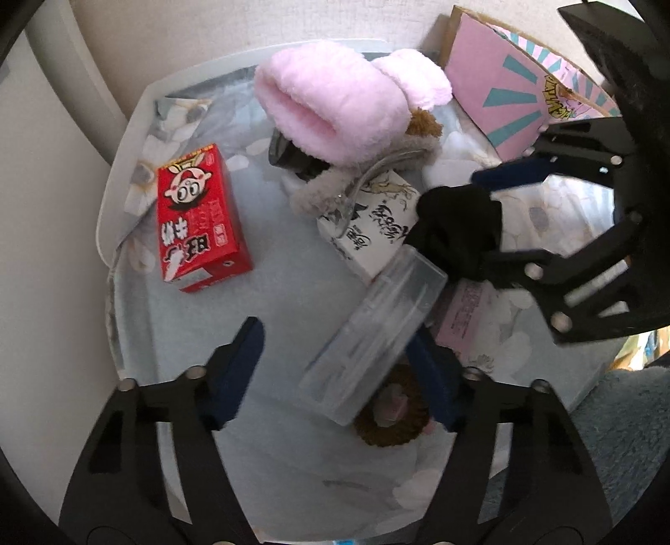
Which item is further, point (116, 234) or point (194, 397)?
point (116, 234)

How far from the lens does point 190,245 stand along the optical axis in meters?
0.14

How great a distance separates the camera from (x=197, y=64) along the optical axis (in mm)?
182

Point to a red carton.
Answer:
(197, 222)

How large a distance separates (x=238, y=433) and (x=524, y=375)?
0.21m

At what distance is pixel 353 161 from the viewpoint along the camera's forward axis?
132 millimetres

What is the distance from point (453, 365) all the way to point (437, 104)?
8.76 inches

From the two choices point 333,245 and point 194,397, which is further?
point 333,245

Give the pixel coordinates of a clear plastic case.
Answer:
(372, 335)

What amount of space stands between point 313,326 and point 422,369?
0.08m

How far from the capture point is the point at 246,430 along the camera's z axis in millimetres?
133

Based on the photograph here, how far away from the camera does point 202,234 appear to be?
0.464 ft

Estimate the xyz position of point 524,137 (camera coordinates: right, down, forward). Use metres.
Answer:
(0.160, -0.107, 0.156)

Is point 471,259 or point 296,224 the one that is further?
point 296,224

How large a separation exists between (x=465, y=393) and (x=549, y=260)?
0.205 ft

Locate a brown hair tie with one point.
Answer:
(393, 423)

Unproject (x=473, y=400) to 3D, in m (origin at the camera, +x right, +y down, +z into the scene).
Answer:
(0.042, 0.042, 0.063)

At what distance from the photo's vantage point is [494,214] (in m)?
0.12

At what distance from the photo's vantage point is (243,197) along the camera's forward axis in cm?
18.6

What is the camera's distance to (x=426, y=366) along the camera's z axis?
8.6cm
